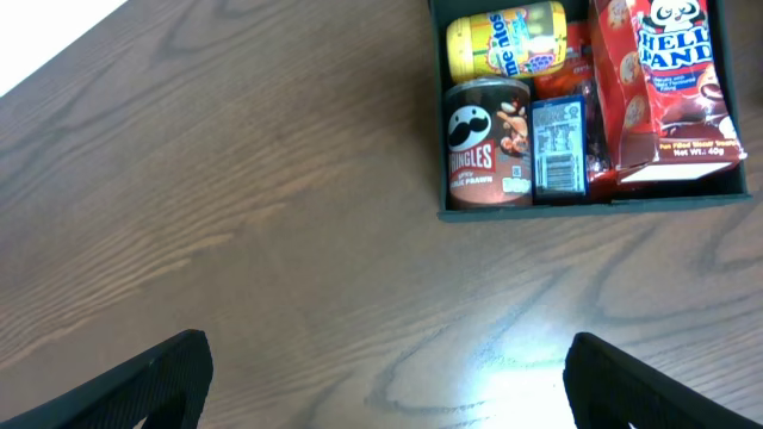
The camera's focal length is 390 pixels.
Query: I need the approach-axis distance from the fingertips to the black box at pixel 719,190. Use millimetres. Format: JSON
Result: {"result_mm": 165}
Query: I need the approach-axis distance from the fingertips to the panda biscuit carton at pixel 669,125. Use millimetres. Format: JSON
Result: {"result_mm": 165}
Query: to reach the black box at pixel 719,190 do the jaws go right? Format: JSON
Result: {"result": true}
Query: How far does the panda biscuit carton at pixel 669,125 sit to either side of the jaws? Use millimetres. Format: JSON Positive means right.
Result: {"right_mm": 176}
